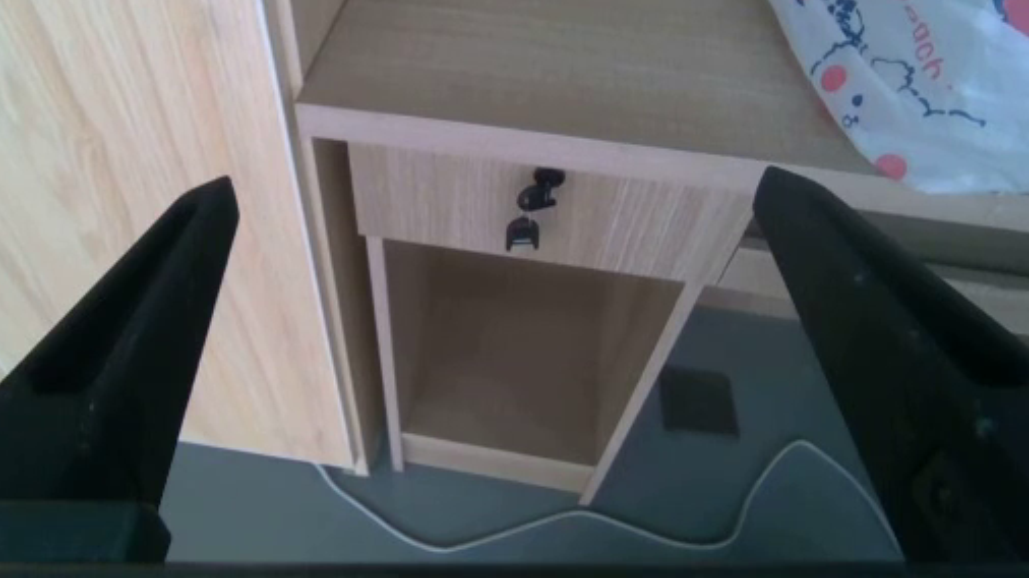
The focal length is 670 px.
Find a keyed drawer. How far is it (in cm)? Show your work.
Location: (627, 224)
Edge pixels: (355, 188), (736, 240)
Size in the image = √((736 - 355)² + (240 - 188)²) = 385 px
Real size ≈ 29.0 cm
Distance from the camera = focal length · real size / size in the image = 670 · 29.0 / 385 = 50.5 cm
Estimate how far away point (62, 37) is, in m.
0.451
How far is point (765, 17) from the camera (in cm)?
52.3
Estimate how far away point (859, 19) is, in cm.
41.2
